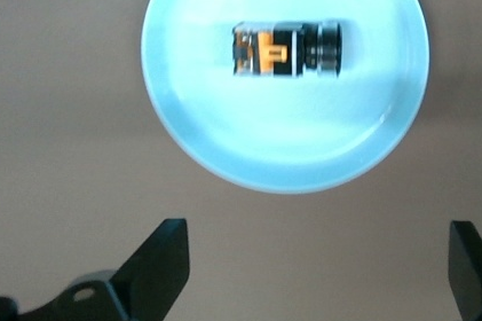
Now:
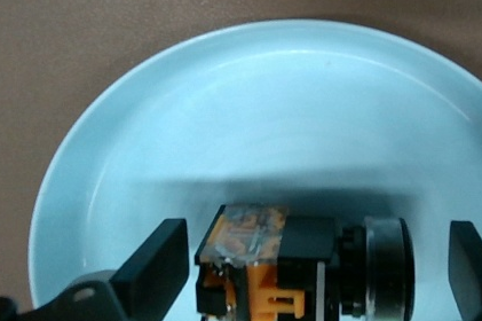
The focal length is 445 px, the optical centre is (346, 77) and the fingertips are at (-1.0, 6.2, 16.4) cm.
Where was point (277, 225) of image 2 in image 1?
[273, 21]
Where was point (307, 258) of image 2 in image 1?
[288, 30]
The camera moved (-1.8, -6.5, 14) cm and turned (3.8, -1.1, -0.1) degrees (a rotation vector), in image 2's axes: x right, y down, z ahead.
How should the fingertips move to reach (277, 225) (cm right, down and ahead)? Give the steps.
In image 1: (273, 21)
Lens distortion: small
Without the rotation = (273, 21) rotated by (-3.8, 1.1, 0.1) degrees = (282, 51)
Disparity in y = 51 − 225 = -174 px
Pixels from centre = 51 − 77 = -26 px
Depth = (focal length × move down − pixels from centre × move ahead) / disparity = (445 × (-6.5) − (-26) × 14) / (-174) = (-2892.5 − (-364)) / (-174) = -2528.5 / (-174) = 14.5 cm
Right of the camera = (x − centre x) × depth / focal length = (277 − 346) × 14.5 / 445 = -2.2 cm
Down from the camera = (y − centre y) × depth / focal length = (225 − 77) × 14.5 / 445 = 4.8 cm
Offset = (right, down, depth) − fingertips = (-2.2, 4.8, 14.5) − (-1.0, 6.2, 16.4) = (-1.2, -1.4, -1.9) cm
Is that point where the fingertips would close? maybe
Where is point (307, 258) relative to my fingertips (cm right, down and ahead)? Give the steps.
In image 1: (288, 30)
Lens distortion: small
Without the rotation = (288, 30) rotated by (-3.8, 1.1, 0.1) degrees = (297, 60)
Disparity in y = 60 − 258 = -198 px
Pixels from centre = 60 − 77 = -17 px
Depth = (focal length × move down − pixels from centre × move ahead) / disparity = (445 × (-6.5) − (-17) × 14) / (-198) = (-2892.5 − (-238)) / (-198) = -2654.5 / (-198) = 13.4 cm
Right of the camera = (x − centre x) × depth / focal length = (307 − 346) × 13.4 / 445 = -1.2 cm
Down from the camera = (y − centre y) × depth / focal length = (258 − 77) × 13.4 / 445 = 5.5 cm
Offset = (right, down, depth) − fingertips = (-1.2, 5.5, 13.4) − (-1.0, 6.2, 16.4) = (-0.2, -0.7, -3.0) cm
Is that point where the fingertips would close? maybe
